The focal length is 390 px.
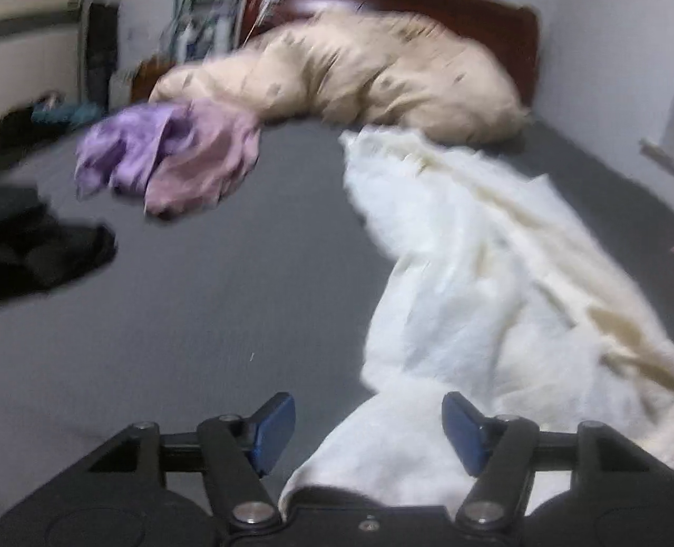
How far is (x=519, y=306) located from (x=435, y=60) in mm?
1009

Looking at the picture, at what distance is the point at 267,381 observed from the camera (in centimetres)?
23.7

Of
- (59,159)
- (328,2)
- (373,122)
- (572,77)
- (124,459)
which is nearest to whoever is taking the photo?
(124,459)

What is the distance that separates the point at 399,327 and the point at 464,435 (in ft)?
0.54

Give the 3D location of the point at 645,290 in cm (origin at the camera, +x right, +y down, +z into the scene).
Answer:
(42.0, 1.5, 41.4)

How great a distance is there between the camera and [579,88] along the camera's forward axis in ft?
4.39

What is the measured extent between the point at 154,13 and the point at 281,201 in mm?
2250

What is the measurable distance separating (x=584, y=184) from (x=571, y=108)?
92.4cm

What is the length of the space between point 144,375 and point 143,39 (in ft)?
8.12

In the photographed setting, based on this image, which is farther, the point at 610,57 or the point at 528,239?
the point at 610,57

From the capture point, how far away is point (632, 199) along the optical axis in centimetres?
79.2

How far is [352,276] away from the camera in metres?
0.34

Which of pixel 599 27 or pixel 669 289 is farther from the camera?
pixel 599 27

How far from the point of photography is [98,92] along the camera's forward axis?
1.89m

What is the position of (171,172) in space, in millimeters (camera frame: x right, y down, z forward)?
(-192, -118, 413)

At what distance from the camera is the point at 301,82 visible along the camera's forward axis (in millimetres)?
767

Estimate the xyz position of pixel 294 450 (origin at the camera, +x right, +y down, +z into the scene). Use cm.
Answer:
(-2.4, 9.6, 19.8)

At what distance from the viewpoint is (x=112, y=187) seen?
452mm

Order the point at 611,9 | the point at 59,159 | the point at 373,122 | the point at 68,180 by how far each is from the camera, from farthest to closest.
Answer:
1. the point at 611,9
2. the point at 373,122
3. the point at 59,159
4. the point at 68,180

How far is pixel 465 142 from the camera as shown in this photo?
0.78 metres

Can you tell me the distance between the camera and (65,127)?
1.42 metres

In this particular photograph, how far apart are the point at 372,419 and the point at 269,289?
0.15 metres
